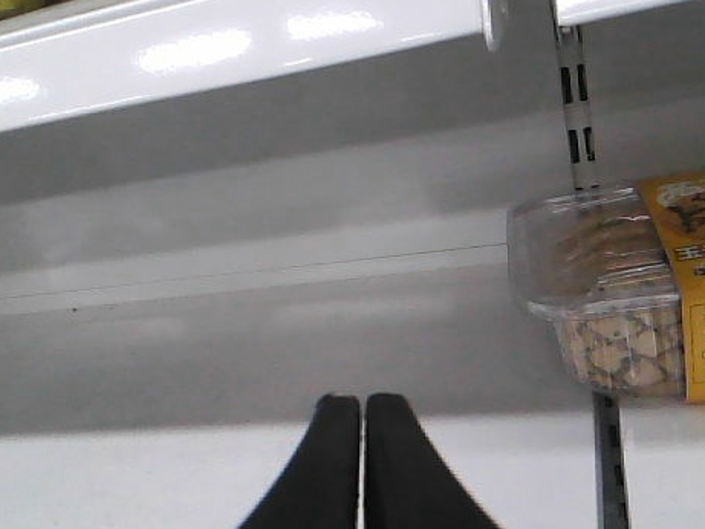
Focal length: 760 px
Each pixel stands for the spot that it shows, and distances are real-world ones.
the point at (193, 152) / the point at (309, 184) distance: 11 cm
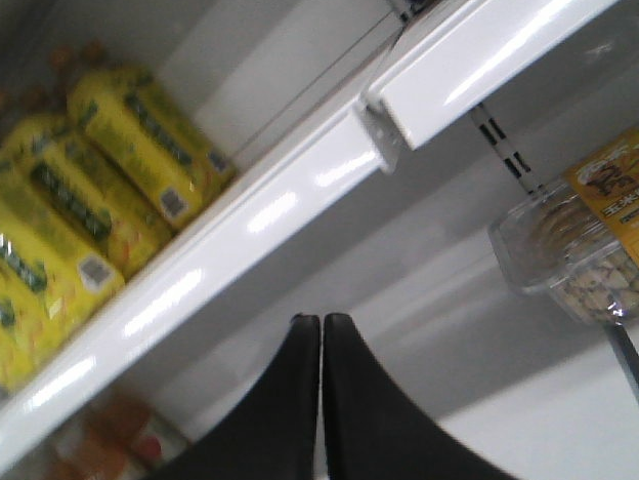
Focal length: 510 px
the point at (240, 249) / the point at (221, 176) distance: 35 cm
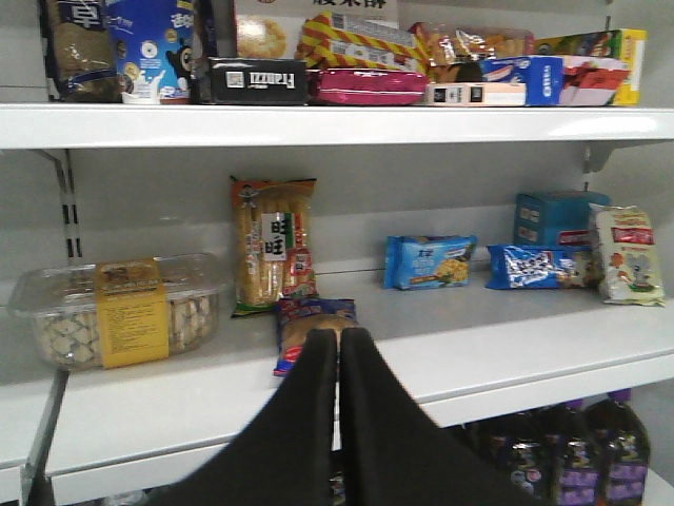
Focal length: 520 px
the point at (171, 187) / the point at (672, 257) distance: 98 cm
